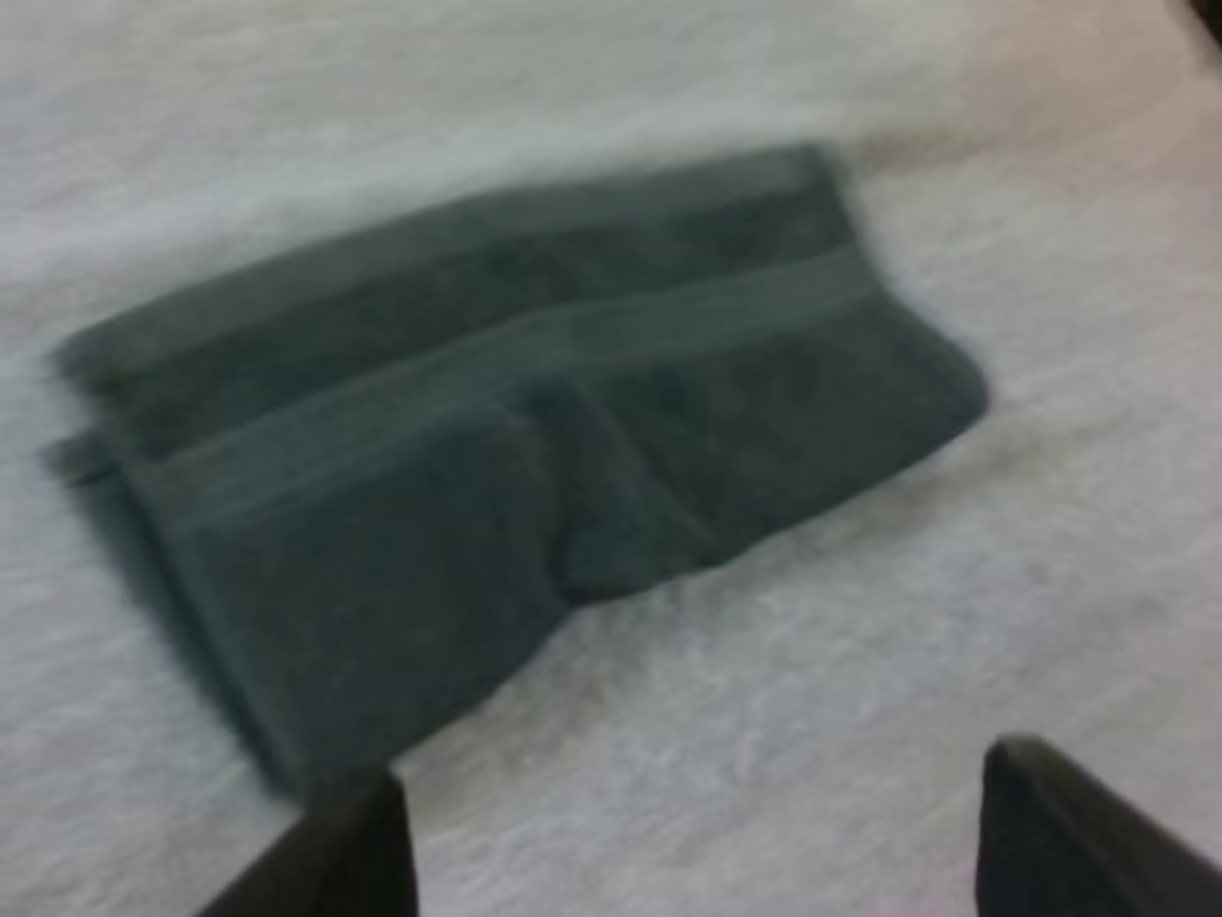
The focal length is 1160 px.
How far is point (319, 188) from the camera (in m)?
0.38
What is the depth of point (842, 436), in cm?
42.3
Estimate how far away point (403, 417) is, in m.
0.35
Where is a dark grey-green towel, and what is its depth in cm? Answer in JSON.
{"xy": [375, 449], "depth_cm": 33.6}
